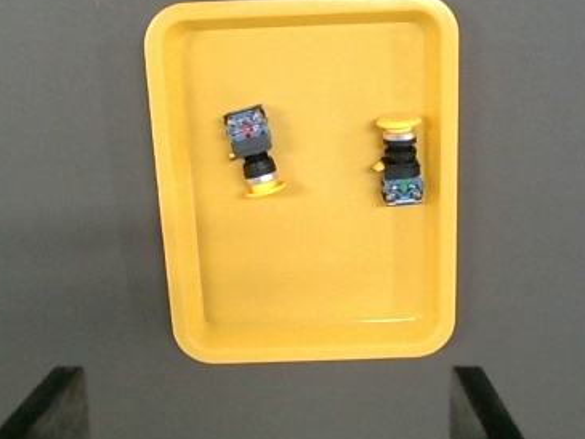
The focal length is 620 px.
Operator: Please report the distance between the lens and the point at (215,377). In cm, please.
Robot: approx. 64.1 centimeters
Operator: I'm checking: the point at (529,410) further than 33 centimeters from the camera? (yes/no)
Robot: yes
Operator: What distance is there between the point at (529,410) and the point at (29,29), in cm?
Robot: approx. 60.7 centimeters
Operator: From the camera, how far is the point at (173,109), in cm?
Robot: approx. 54.2 centimeters
Operator: So how far away from us is the point at (278,64) in this picture, in cm?
Robot: approx. 54.4 centimeters
Operator: Depth to the point at (215,260), please. In cm, please.
Robot: approx. 60.2 centimeters
Operator: Distance of the point at (29,29) from camera < 91 centimeters? (yes/no)
Robot: yes
Operator: Please report the distance between the lens and the point at (178,274). In cm, please.
Robot: approx. 58.3 centimeters
